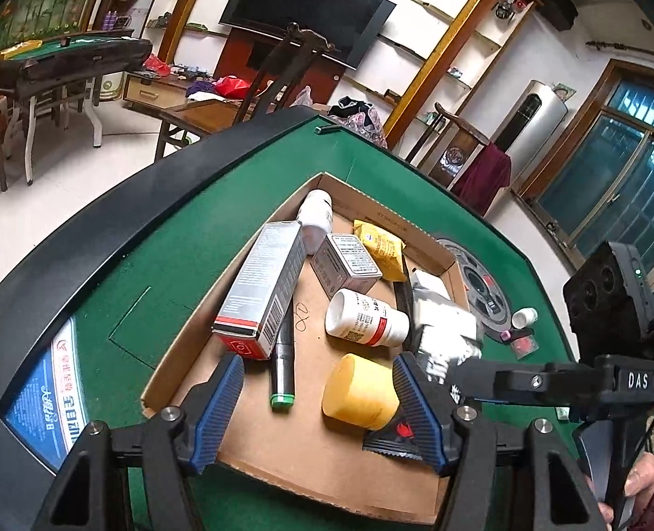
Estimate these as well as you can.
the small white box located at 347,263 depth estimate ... 21.6 cm
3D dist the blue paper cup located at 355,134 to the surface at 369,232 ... not found
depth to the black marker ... 15.3 cm
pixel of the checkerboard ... checkerboard not visible
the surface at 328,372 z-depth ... 18.2 cm
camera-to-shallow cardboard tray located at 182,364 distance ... 12.8 cm
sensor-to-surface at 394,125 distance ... 201.9 cm
